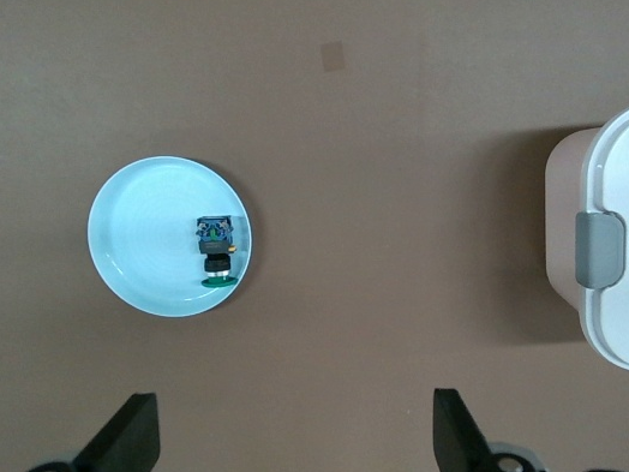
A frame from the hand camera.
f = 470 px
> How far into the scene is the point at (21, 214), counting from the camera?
54.7 centimeters
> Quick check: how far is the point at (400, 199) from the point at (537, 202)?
15.8 centimeters
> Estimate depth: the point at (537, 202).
52.5 centimeters
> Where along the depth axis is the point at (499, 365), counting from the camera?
56.6 centimeters
